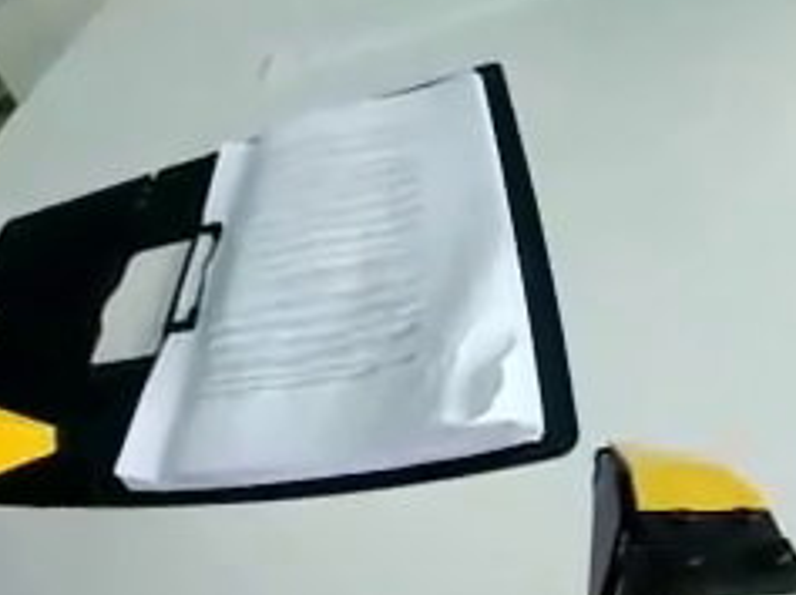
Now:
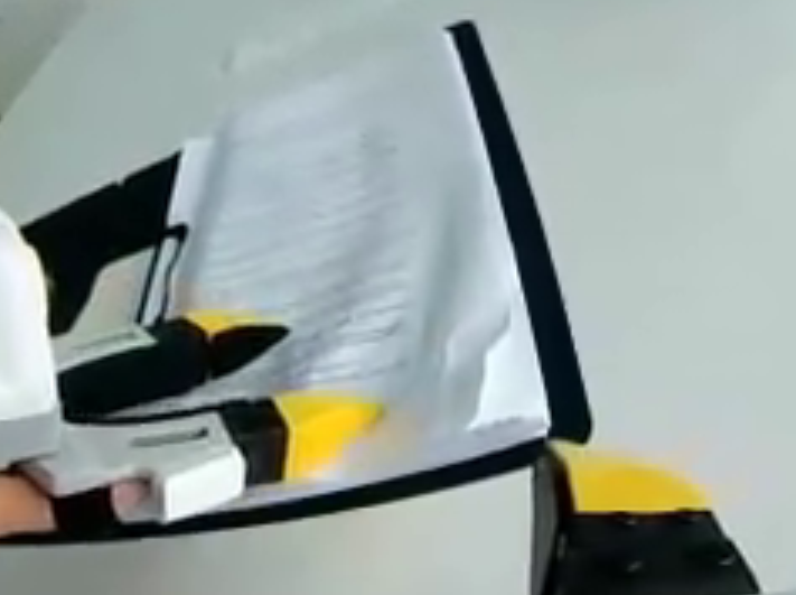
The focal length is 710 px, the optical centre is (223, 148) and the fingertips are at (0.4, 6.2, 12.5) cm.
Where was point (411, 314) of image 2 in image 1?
[425, 321]
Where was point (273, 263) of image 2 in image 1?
[302, 266]
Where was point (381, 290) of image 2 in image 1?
[399, 299]
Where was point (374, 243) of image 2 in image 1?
[396, 256]
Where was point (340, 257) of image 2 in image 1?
[364, 265]
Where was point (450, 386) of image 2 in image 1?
[461, 385]
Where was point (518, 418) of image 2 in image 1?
[515, 422]
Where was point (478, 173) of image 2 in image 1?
[495, 201]
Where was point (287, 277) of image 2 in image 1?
[314, 279]
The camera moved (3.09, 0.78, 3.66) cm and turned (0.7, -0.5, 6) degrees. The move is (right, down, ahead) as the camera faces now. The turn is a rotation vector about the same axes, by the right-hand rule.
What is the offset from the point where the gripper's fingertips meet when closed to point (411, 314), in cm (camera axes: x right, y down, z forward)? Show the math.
In image 1: (425, 321)
Lens distortion: too large to triangulate
Depth by eye ≈ 28.7 cm
Right of the camera ≈ 7.9 cm
Down from the camera ≈ 7.0 cm
From the fingertips = (right, down, depth) − fingertips = (7.9, 7.0, 28.7) − (0.4, 6.2, 12.5) = (7.5, 0.8, 16.2) cm
Is that point where the fingertips would close? no
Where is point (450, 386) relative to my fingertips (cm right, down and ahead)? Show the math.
In image 1: (461, 385)
Lens distortion: too large to triangulate
Depth by eye ≈ 24.6 cm
Right of the camera ≈ 8.5 cm
Down from the camera ≈ 8.9 cm
From the fingertips = (right, down, depth) − fingertips = (8.5, 8.9, 24.6) − (0.4, 6.2, 12.5) = (8.1, 2.7, 12.1) cm
Is that point where the fingertips would close? no
